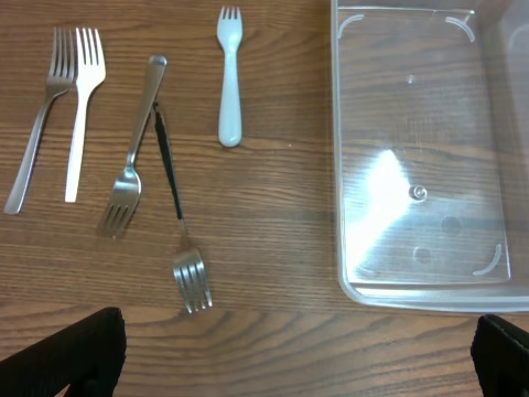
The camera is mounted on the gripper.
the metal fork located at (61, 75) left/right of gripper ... Left
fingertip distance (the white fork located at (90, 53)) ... 381 mm
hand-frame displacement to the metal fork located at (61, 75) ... Left: 237 mm, up: 28 mm, forward: 297 mm
